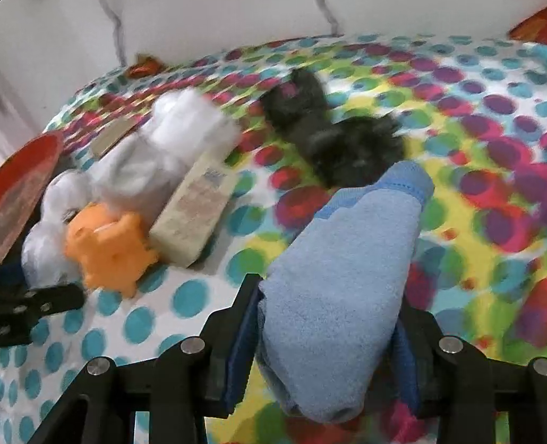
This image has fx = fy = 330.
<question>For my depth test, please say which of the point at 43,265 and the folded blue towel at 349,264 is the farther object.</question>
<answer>point at 43,265</answer>
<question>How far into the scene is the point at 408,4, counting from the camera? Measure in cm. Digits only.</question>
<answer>27.1</answer>
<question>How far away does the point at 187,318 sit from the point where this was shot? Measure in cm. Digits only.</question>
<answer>17.1</answer>
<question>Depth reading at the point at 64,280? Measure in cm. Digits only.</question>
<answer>20.3</answer>
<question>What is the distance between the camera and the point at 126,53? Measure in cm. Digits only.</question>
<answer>47.4</answer>
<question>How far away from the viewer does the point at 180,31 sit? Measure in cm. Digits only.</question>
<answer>40.5</answer>
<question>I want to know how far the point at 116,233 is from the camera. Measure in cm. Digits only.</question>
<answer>17.3</answer>
